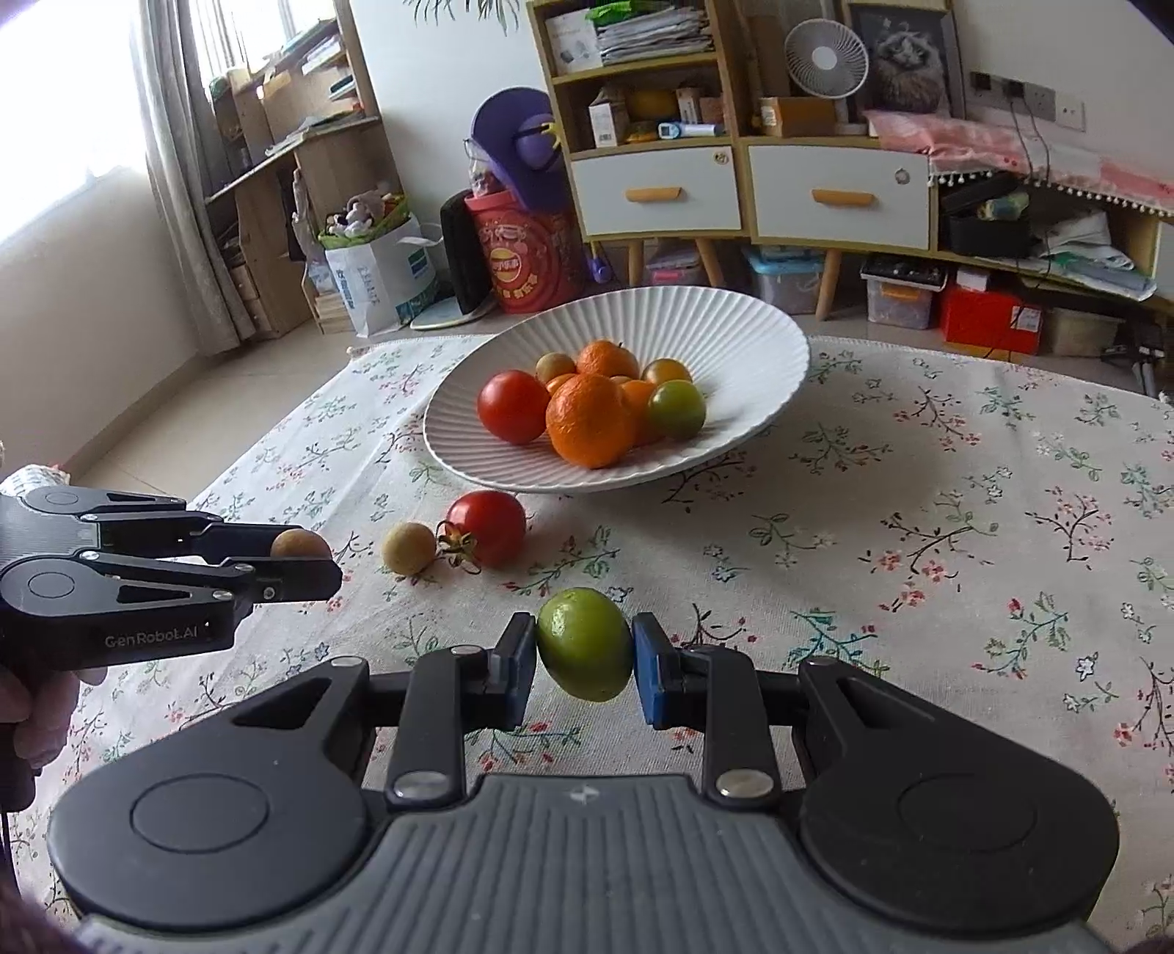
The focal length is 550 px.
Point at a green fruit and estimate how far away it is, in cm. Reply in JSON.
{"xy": [585, 644], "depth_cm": 12.7}
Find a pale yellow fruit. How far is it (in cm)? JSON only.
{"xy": [409, 547], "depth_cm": 24.9}
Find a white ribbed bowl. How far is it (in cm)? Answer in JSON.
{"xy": [749, 346], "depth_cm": 28.9}
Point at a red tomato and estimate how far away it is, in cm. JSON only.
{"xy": [489, 527], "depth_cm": 23.2}
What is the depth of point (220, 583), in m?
0.158
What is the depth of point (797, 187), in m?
0.874
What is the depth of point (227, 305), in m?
1.802
